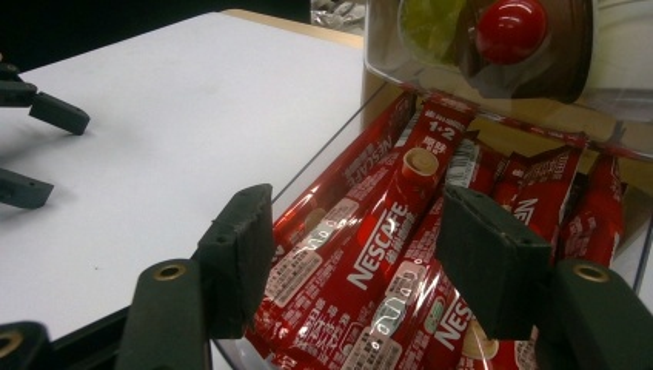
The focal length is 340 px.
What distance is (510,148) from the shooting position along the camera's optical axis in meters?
0.170

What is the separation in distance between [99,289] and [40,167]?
0.150m

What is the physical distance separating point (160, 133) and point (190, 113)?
1.44 inches

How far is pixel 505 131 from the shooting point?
6.60 inches

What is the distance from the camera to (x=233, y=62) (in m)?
0.401

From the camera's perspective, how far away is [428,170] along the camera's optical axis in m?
0.149

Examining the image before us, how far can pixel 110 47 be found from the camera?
44.4cm

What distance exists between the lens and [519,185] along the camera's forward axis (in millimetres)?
155

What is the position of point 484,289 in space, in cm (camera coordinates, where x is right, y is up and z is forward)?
(3.3, -2.1, 6.9)

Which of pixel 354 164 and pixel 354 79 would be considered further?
pixel 354 79

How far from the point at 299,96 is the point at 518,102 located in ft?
0.826

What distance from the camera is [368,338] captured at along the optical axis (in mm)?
113

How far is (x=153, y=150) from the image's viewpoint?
0.932ft

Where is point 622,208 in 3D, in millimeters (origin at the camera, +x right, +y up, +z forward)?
(115, -9, 128)

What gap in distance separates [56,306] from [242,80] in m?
0.265

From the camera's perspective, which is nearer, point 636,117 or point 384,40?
point 636,117

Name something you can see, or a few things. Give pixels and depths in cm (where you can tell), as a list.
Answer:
- clear tray (331,145)
- red knob (510,26): 8.8 cm

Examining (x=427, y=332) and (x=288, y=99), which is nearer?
(x=427, y=332)
